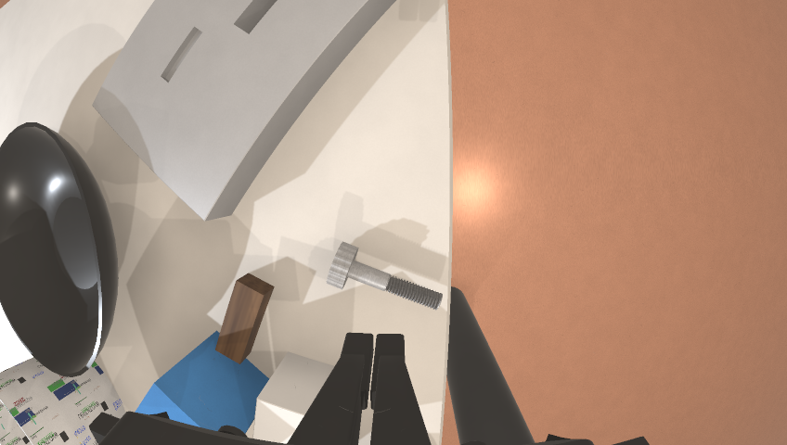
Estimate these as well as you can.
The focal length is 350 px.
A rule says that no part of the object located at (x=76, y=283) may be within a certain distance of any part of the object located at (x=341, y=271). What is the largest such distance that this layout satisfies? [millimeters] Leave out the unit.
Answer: 131
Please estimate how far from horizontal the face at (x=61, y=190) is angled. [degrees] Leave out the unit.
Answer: 10
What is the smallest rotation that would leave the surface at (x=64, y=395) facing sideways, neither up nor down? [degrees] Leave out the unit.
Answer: 3
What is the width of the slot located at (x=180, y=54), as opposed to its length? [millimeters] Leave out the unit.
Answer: 8
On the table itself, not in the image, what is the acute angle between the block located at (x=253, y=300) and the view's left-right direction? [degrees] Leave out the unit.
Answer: 65
